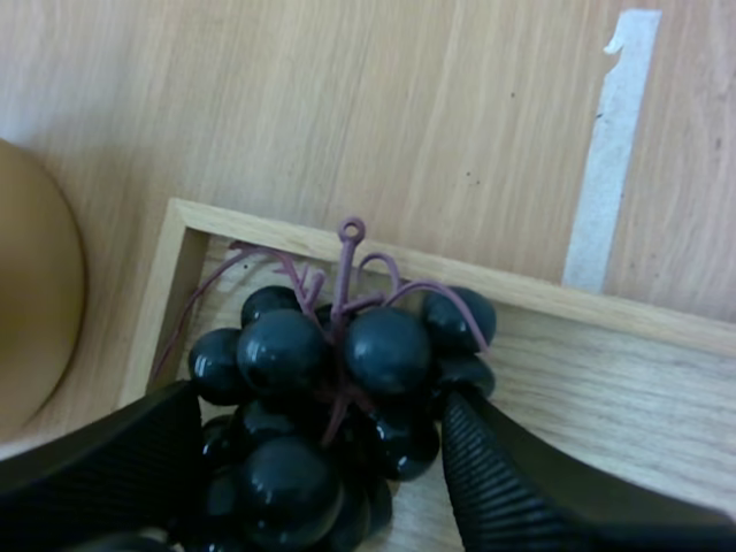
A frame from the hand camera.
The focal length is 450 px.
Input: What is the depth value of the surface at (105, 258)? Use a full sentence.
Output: The surface at (105, 258) appears at a camera distance of 17.3 centimetres.
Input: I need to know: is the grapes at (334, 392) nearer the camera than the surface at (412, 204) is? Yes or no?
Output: Yes.
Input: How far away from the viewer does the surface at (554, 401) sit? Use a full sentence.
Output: Seen from the camera, the surface at (554, 401) lies at a depth of 13.0 centimetres.
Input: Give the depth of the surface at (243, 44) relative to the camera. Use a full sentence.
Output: Along the camera's viewing axis, the surface at (243, 44) is 16.6 centimetres out.
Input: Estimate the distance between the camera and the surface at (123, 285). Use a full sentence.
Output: From where the picture was taken, the surface at (123, 285) is about 17.1 centimetres away.
